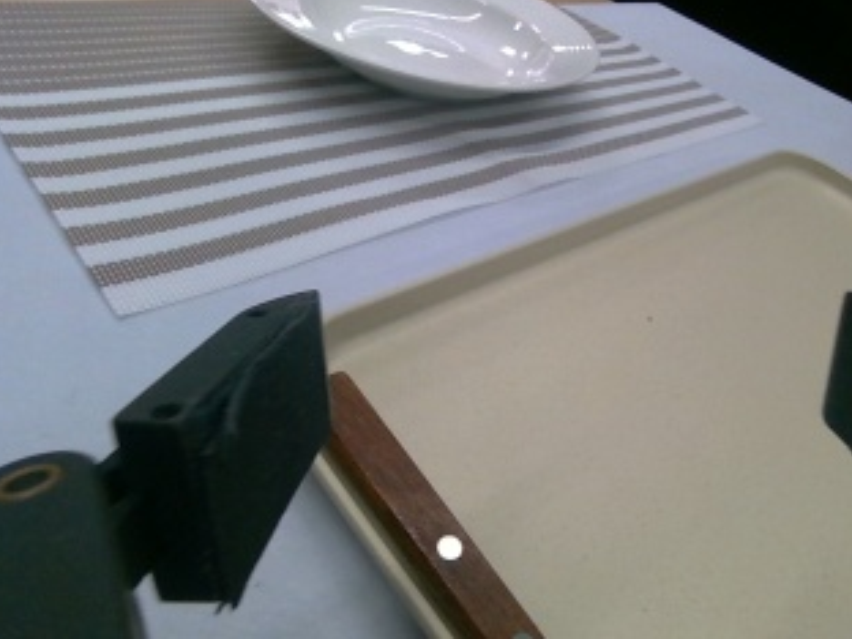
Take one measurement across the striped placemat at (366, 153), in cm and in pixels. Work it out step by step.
Real span: about 33.7 cm
Opposite edges: (16, 158), (674, 149)
Span in the image = sqrt((674 - 16)^2 + (158 - 149)^2) = 658 px
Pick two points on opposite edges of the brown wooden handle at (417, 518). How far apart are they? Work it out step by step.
Real span: about 1.5 cm
Opposite edges: (391, 538), (441, 501)
Span in the image = sqrt((441 - 391)^2 + (538 - 501)^2) = 62 px
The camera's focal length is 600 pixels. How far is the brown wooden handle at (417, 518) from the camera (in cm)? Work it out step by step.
Distance = focal length * real span / span in the image = 600 * 1.5 / 62 = 14.5 cm
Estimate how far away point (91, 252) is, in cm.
19.9
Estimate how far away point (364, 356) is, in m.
0.192
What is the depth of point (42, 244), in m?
0.197
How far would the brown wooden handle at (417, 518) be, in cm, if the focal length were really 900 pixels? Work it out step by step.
Distance = focal length * real span / span in the image = 900 * 1.5 / 62 = 21.8 cm
